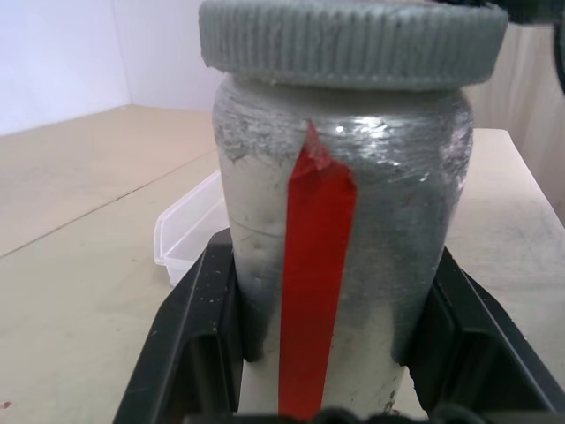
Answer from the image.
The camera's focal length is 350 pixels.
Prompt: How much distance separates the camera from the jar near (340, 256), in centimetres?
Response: 5.6 centimeters.

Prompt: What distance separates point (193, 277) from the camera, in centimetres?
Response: 6.9 centimeters.

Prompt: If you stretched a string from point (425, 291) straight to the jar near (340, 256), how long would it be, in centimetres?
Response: 2.1 centimeters.

